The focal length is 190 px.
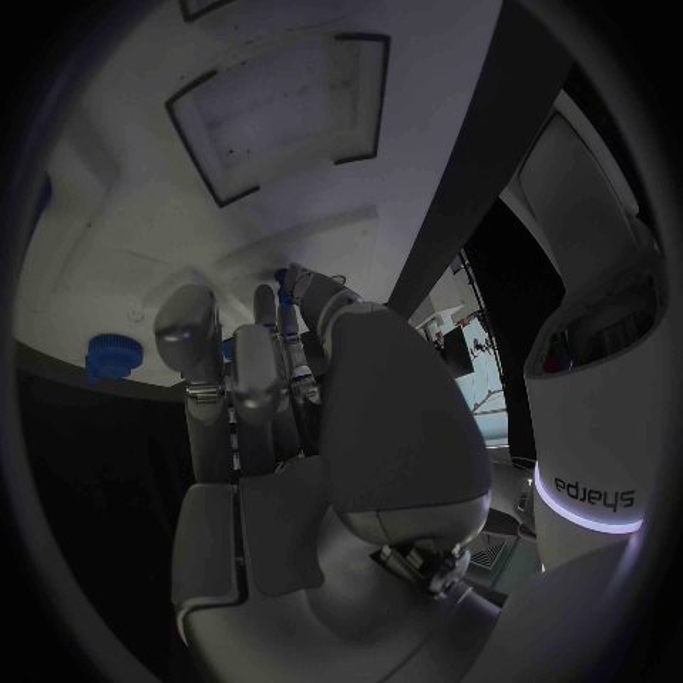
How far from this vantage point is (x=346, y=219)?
0.113 meters

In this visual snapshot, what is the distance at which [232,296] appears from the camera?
13.6 centimetres

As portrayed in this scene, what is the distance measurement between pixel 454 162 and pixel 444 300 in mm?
1599

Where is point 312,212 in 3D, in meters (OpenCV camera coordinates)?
(-0.014, -0.061, 0.103)

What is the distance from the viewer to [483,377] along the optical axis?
281.1cm

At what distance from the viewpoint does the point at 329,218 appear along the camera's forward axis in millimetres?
110

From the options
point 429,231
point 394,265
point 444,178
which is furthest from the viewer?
point 394,265

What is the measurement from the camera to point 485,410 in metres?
2.812

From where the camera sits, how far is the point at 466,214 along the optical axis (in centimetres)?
14.6

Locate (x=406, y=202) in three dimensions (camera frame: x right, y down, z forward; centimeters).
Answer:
(4.9, -7.8, 11.7)

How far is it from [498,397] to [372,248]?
3.830 m

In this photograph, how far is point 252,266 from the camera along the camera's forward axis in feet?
0.382

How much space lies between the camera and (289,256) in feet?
0.396

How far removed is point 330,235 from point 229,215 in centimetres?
6.3

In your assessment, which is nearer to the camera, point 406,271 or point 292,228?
point 292,228

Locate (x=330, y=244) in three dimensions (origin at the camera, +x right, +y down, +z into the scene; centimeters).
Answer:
(-0.4, -5.3, 12.4)

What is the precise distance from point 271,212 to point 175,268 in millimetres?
68

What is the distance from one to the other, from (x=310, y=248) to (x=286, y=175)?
0.058 meters

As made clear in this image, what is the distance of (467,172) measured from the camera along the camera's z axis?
10.2 centimetres

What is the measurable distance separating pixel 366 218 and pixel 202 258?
0.352 feet

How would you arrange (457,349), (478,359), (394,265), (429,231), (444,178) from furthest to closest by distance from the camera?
1. (478,359)
2. (457,349)
3. (394,265)
4. (429,231)
5. (444,178)

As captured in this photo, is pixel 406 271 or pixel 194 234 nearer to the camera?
pixel 194 234
